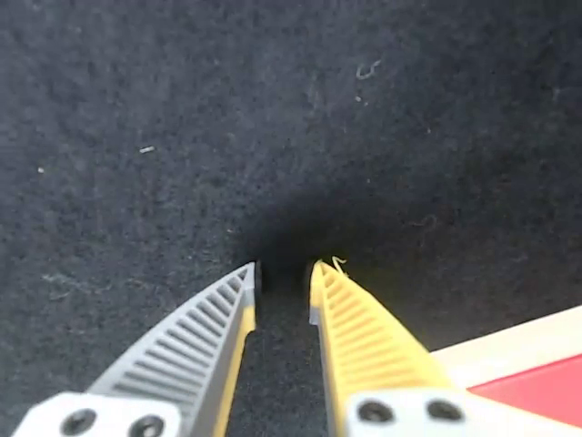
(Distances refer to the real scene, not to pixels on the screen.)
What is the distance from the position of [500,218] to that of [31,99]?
0.403 feet

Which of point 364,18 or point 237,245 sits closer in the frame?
point 364,18

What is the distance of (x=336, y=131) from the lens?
0.333ft

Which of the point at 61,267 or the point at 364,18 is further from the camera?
the point at 61,267

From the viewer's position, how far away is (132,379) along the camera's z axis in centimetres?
8.2

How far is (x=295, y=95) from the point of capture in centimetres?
9.8

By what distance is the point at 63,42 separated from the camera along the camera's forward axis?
3.68 inches

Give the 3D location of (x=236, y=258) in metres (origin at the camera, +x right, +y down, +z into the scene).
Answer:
(-0.013, 0.013, 0.118)

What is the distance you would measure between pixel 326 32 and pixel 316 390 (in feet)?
0.371

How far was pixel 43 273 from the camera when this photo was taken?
0.394 feet

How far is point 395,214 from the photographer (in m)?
0.112

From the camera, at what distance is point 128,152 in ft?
0.344

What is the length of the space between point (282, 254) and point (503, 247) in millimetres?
62

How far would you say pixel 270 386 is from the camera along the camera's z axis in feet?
0.467

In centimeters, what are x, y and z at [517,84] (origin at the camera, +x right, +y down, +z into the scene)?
(5.5, -3.0, 9.7)

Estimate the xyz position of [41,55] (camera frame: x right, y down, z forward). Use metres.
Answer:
(-0.055, -0.036, 0.095)

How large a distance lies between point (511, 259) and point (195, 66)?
0.100 meters

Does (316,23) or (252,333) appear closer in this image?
(316,23)

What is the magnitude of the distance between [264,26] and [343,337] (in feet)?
0.234

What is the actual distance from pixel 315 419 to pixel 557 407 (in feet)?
0.276

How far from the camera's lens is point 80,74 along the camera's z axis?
96mm
